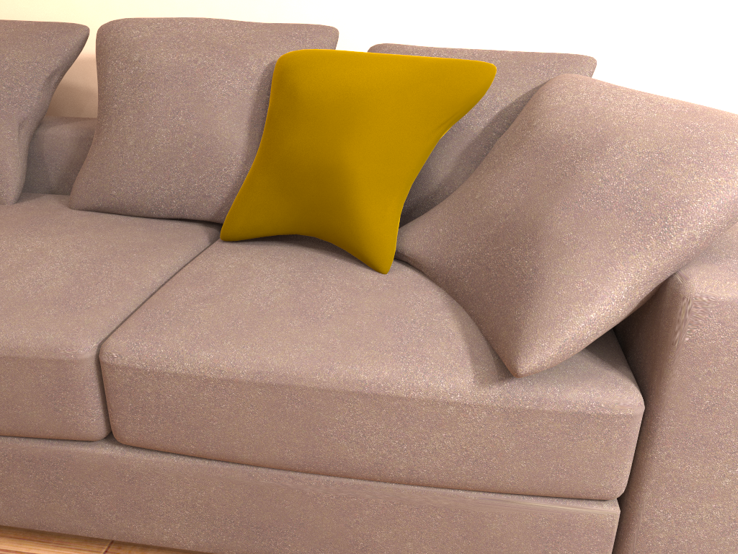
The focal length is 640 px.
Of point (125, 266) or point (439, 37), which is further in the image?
point (439, 37)

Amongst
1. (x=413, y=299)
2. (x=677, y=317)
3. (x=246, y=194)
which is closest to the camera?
(x=677, y=317)

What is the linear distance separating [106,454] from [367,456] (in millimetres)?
549

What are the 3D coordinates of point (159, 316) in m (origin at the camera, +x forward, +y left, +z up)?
(1.32, 0.43, -0.08)

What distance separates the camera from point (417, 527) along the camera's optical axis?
49.9 inches

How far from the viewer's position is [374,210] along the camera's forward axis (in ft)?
4.86

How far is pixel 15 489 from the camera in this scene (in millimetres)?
1387

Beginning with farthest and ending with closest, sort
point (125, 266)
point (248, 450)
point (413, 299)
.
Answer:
point (125, 266)
point (413, 299)
point (248, 450)

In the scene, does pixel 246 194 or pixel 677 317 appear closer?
pixel 677 317

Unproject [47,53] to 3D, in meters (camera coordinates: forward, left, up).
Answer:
(2.08, 1.04, 0.73)

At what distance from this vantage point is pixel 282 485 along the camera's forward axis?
128 cm

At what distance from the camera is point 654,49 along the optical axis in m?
2.19

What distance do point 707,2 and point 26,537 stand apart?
2518 mm

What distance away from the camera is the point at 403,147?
4.88 ft

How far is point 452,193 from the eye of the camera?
5.09 feet

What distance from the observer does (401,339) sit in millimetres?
1234

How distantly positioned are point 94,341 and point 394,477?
0.64m

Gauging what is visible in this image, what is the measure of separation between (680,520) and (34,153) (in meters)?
2.15

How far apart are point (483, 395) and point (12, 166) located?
1692 millimetres

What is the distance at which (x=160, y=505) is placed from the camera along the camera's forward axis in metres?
1.34

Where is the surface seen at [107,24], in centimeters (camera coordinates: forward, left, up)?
(198, 81, 78)

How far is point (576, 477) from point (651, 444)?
0.15 metres
